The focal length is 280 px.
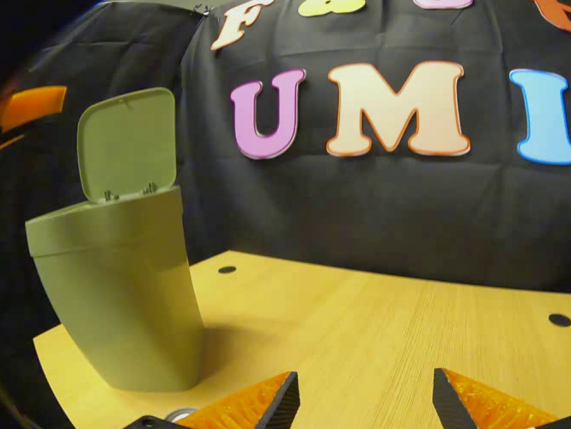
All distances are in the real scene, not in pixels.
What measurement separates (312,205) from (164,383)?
0.62 metres

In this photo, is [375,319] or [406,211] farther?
[406,211]

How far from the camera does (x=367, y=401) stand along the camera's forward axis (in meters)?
0.26

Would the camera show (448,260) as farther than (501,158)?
Yes

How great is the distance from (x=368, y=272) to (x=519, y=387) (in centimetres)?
53.3

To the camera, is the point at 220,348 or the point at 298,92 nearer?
the point at 220,348

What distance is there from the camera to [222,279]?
2.369 feet

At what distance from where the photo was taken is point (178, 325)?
0.32 meters

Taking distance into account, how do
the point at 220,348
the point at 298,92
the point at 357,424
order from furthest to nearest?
the point at 298,92, the point at 220,348, the point at 357,424

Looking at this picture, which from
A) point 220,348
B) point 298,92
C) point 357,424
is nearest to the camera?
point 357,424

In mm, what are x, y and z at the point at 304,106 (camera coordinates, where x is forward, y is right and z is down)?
(768, 34, -356)

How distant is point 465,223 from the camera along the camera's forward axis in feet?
1.88

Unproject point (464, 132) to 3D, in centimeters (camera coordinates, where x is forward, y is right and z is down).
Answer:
(55.1, 39.4, -24.4)

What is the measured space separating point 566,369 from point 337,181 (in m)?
0.70

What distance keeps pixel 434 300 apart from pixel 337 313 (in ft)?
0.69

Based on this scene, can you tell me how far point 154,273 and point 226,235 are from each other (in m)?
0.70

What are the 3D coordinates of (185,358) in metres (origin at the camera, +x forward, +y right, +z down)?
(0.315, -0.148, 0.199)

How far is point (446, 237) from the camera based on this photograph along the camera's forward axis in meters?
0.60

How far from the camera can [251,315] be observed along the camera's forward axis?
51.6 cm

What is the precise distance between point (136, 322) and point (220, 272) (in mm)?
517

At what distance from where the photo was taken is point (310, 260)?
32.45 inches

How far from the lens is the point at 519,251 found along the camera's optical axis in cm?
50.1

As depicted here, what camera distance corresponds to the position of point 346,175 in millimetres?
726
